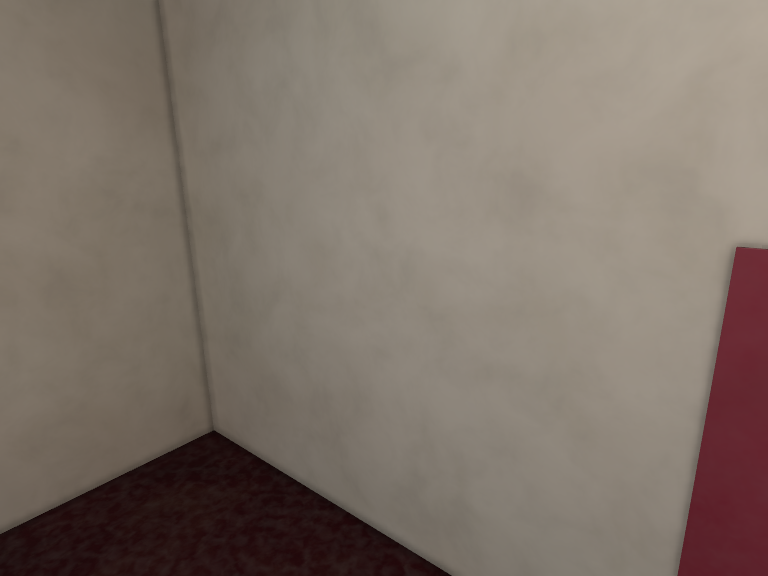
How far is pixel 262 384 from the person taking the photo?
80.10 inches

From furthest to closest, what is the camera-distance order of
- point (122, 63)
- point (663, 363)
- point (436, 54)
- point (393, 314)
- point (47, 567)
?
point (122, 63)
point (47, 567)
point (393, 314)
point (436, 54)
point (663, 363)

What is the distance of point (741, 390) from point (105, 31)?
2256 mm

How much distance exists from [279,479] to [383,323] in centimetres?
99.3

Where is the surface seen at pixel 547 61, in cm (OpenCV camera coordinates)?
(35.2, -48.8, 102.4)

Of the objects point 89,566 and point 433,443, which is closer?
point 433,443

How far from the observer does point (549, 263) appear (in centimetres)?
111.8

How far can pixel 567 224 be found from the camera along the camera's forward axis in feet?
3.518

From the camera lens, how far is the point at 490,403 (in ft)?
4.299

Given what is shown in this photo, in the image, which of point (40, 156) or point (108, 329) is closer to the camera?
point (40, 156)

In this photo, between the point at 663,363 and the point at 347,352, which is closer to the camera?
the point at 663,363

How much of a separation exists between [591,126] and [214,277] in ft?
5.379

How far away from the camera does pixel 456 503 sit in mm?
1471

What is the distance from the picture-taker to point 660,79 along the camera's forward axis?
903 mm

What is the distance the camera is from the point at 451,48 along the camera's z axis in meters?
1.157

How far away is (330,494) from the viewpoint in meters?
1.891

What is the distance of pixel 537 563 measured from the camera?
4.352ft

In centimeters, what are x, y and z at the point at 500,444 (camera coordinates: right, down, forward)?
(32.3, 43.4, 131.9)

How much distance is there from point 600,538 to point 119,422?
1886 millimetres

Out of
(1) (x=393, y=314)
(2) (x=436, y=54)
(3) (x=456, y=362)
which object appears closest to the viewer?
(2) (x=436, y=54)

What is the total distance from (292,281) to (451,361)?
0.697 meters

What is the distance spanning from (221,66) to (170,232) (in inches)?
29.49

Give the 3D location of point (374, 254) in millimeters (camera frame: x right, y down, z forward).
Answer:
(-29, -103, 1463)
